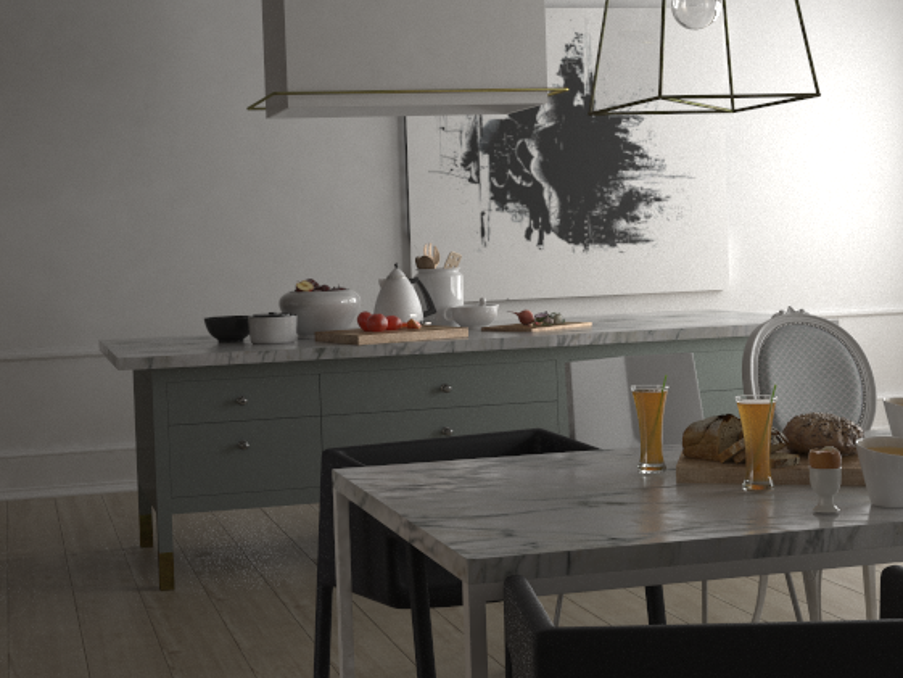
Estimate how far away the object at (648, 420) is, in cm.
271.7
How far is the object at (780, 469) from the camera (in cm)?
267.1
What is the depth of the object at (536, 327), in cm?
482.2
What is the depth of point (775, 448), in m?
2.58
